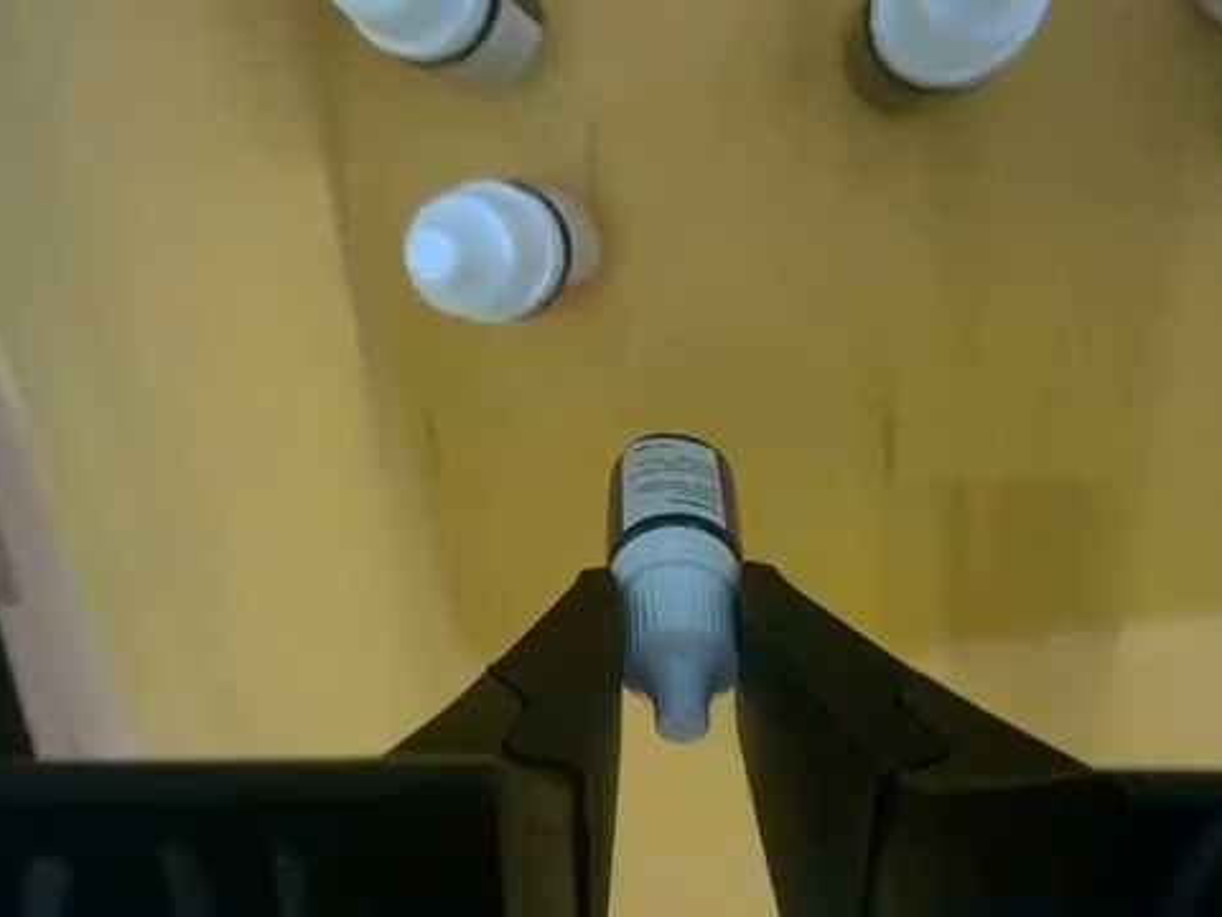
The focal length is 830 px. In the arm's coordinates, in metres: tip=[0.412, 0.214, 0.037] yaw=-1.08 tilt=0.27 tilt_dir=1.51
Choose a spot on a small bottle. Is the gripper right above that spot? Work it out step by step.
Small bottle: pixel (673, 510)
Where the gripper would land: (684, 610)
Offset right in the picture ≈ -0.001 m
Offset up in the picture ≈ 0.014 m
Picture right, in the arm's axes = (cos(yaw), sin(yaw)) = (cos(-1.08), sin(-1.08)) = (0.471, -0.882)
Picture up, in the arm's axes = (-sin(yaw), cos(yaw)) = (0.882, 0.471)
Move = offset right · picture right + offset up · picture up = -0.001 · (0.471, -0.882) + 0.014 · (0.882, 0.471) = (0.012, 0.007) m
New position = tip + move = (0.412, 0.214) + (0.012, 0.007) = (0.424, 0.221) m
Length of the move = √(0.012² + 0.007²) = 0.014 m
Lined up (within 0.02 m)? 0.014 < 0.02, so yes
